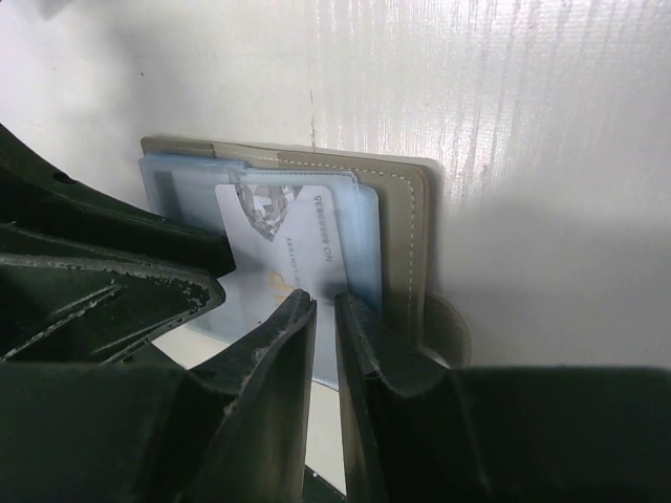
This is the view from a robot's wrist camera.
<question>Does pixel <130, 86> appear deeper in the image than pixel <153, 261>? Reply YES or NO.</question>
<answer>YES</answer>
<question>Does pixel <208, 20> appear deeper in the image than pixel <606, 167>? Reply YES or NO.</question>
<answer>YES</answer>
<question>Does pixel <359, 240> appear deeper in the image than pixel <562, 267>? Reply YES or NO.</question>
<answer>YES</answer>
